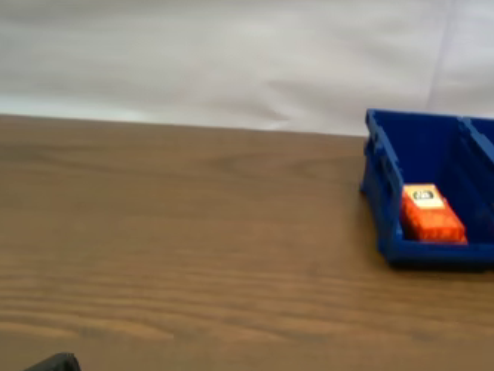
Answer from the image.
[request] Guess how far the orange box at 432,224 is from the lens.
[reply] The depth is 37.9 cm.
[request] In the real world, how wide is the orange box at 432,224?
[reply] Something like 4.3 cm.
